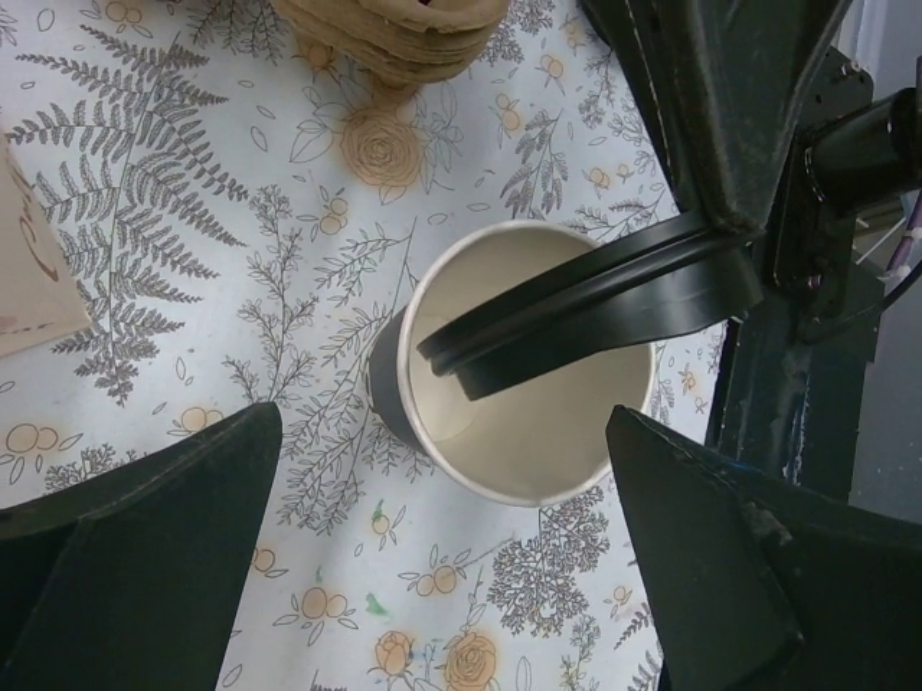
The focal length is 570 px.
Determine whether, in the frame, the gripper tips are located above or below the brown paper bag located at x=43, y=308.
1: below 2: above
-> 1
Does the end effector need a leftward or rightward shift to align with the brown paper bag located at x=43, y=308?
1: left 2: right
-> 1
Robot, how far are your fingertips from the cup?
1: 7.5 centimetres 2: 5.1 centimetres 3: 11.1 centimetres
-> 1
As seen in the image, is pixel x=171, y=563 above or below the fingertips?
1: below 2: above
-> 1
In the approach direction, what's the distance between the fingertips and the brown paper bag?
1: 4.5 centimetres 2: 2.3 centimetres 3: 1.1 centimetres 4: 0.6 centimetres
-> 1
